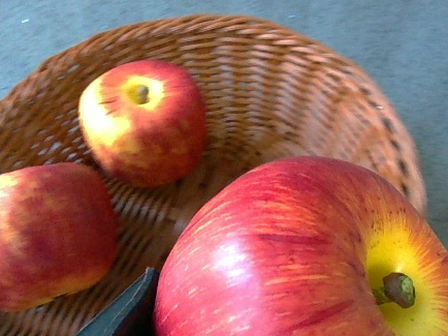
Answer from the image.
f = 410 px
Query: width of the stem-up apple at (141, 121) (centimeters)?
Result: 6.8 cm
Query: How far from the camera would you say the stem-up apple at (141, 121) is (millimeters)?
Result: 214 mm
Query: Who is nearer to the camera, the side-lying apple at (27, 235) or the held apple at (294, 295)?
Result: the held apple
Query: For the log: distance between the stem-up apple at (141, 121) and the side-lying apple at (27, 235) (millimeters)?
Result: 78 mm
